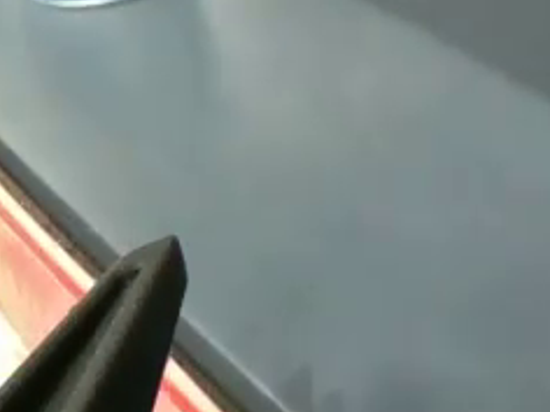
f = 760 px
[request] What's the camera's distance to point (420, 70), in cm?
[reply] Approximately 27.1 cm.
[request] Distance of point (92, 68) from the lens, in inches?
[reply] Approximately 11.5 in.
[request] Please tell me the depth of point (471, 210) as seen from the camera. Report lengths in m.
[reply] Approximately 0.215 m.
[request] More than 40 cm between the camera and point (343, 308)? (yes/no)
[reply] No.
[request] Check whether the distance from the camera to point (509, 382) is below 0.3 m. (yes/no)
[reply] Yes.
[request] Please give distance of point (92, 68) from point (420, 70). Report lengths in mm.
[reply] Approximately 116 mm.
